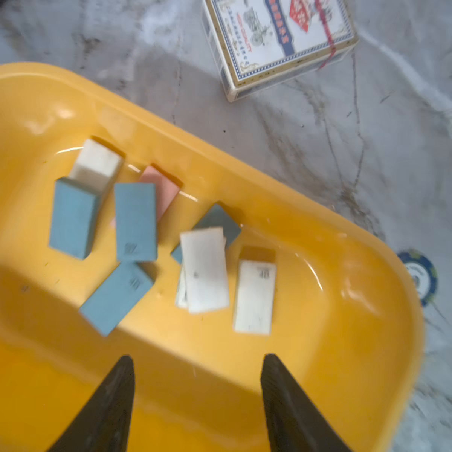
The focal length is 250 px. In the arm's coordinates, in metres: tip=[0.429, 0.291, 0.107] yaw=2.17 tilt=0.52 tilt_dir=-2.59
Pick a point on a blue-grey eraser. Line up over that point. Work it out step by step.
Blue-grey eraser: at (122, 289)
Going straight down, the gripper lands at: (197, 311)
Error right in the picture ≈ -0.048 m
Error up in the picture ≈ 0.016 m
Picture right, in the arm's axes = (cos(yaw), sin(yaw)) = (cos(2.17), sin(2.17)) = (-0.564, 0.826)
Picture up, in the arm's axes = (-sin(yaw), cos(yaw)) = (-0.826, -0.564)
Move = error right × picture right + error up × picture up = -0.048 × (-0.564, 0.826) + 0.016 × (-0.826, -0.564) = (0.014, -0.049) m
New position = tip + move = (0.429, 0.291) + (0.014, -0.049) = (0.443, 0.242) m
Length of the move = √(0.014² + (-0.049)²) = 0.051 m
Already lined up (within 0.02 m)? 0.051 ≥ 0.02, so no
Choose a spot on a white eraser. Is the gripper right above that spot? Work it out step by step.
White eraser: at (255, 278)
Going straight down, the gripper lands at: (197, 311)
Error right in the picture ≈ 0.038 m
Error up in the picture ≈ 0.021 m
Picture right, in the arm's axes = (cos(yaw), sin(yaw)) = (cos(2.17), sin(2.17)) = (-0.564, 0.826)
Picture up, in the arm's axes = (-sin(yaw), cos(yaw)) = (-0.826, -0.564)
Move = error right × picture right + error up × picture up = 0.038 × (-0.564, 0.826) + 0.021 × (-0.826, -0.564) = (-0.039, 0.020) m
New position = tip + move = (0.429, 0.291) + (-0.039, 0.020) = (0.390, 0.311) m
Length of the move = √((-0.039)² + 0.020²) = 0.044 m
Lined up (within 0.02 m)? 0.044 ≥ 0.02, so no
